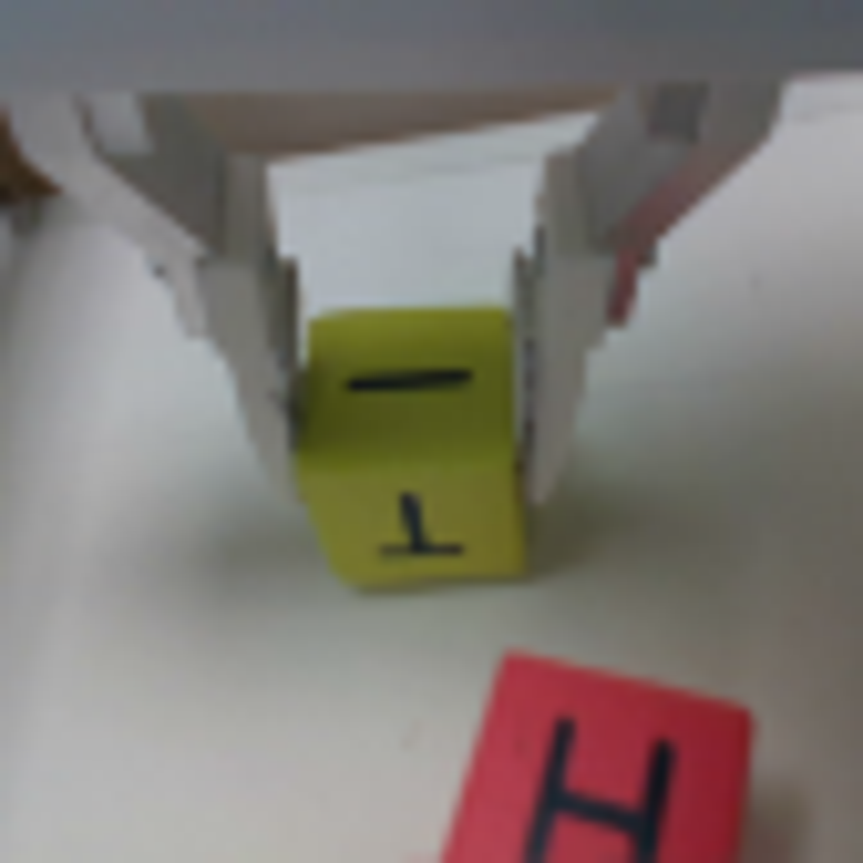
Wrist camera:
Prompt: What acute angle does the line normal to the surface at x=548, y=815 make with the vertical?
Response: 1 degree

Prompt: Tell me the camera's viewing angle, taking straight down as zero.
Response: 37 degrees

